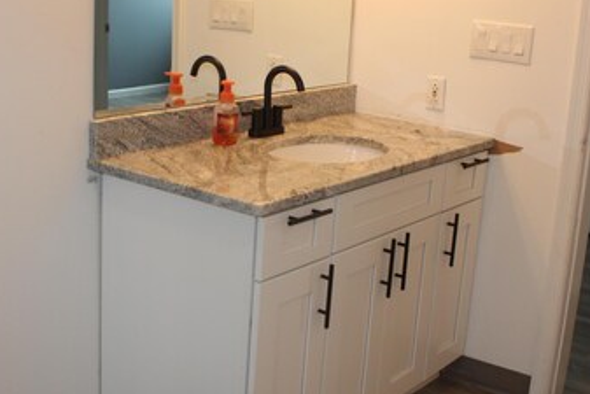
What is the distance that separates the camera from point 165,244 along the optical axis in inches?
87.8

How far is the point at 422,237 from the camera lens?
2.70m

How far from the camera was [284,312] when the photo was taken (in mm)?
2174

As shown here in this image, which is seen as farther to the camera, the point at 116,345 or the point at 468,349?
the point at 468,349

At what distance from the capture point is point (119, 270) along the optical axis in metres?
2.35

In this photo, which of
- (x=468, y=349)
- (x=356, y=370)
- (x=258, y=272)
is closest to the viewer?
(x=258, y=272)

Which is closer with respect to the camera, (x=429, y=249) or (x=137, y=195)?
(x=137, y=195)

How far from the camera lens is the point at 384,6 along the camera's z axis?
3.05 m

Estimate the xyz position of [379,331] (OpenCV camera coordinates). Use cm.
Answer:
(24, 38, 259)

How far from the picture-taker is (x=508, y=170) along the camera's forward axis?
2.92 meters

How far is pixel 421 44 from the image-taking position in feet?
9.85

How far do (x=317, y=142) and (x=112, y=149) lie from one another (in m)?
0.74

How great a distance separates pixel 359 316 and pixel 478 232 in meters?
0.71

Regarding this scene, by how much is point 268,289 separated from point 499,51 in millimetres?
1218

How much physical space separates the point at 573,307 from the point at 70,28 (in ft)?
5.98

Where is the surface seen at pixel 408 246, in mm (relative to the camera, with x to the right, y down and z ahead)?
(324, 140, 2622)

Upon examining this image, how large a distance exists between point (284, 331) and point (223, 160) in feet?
1.62

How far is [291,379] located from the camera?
227 centimetres

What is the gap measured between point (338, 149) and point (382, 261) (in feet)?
1.55

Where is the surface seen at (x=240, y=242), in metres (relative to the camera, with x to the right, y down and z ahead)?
(-0.12, 0.10, 2.08)

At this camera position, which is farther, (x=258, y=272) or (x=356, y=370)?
(x=356, y=370)

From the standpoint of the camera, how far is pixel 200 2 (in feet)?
8.72

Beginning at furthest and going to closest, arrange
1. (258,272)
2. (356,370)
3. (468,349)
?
(468,349) > (356,370) > (258,272)
